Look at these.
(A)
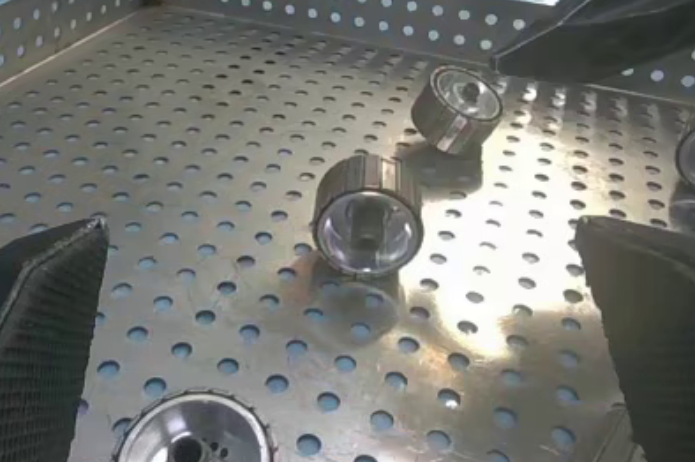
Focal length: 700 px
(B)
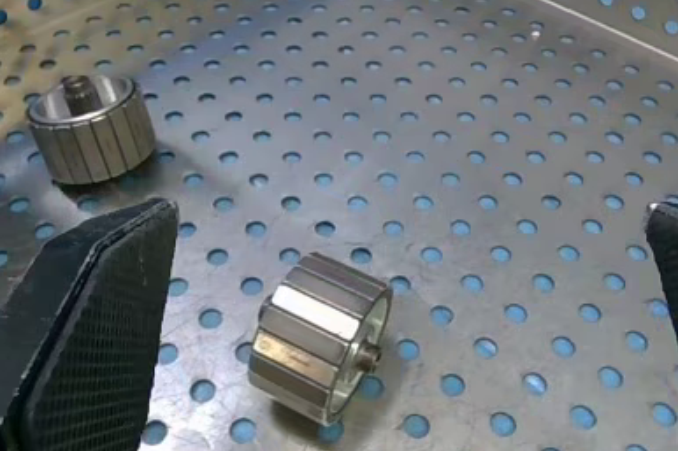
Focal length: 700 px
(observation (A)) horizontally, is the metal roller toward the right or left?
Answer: Right.
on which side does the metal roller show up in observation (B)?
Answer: Left.
